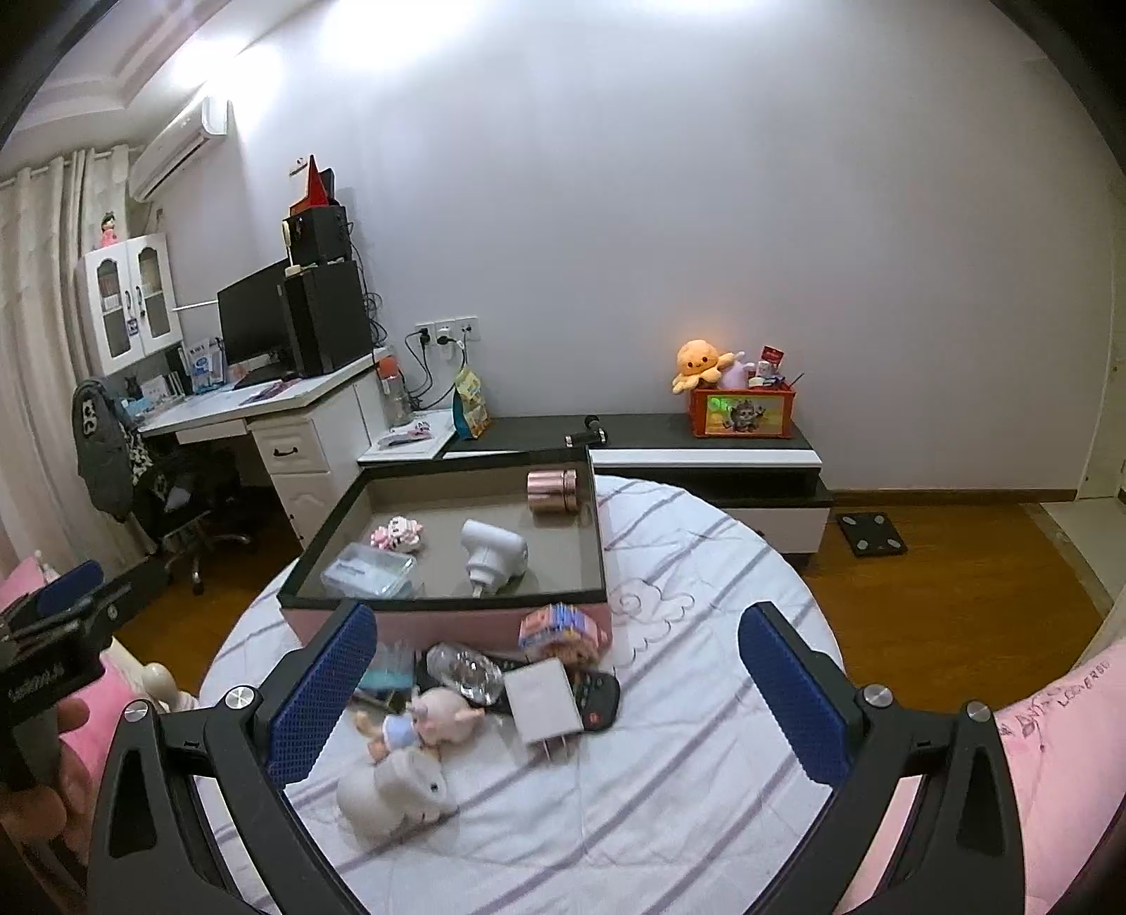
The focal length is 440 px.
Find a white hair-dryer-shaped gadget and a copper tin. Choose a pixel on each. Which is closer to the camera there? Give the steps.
White hair-dryer-shaped gadget: pixel (493, 557), depth ≈ 35.6 cm
Copper tin: pixel (553, 491), depth ≈ 45.8 cm
Comparison: 35.6 < 45.8
Closer to the camera: white hair-dryer-shaped gadget
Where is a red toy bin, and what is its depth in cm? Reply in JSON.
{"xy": [739, 412], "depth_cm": 121.5}
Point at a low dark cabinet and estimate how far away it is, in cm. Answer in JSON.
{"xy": [704, 451], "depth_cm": 120.0}
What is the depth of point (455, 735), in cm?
23.8
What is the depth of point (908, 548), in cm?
121.4
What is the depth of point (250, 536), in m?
1.746
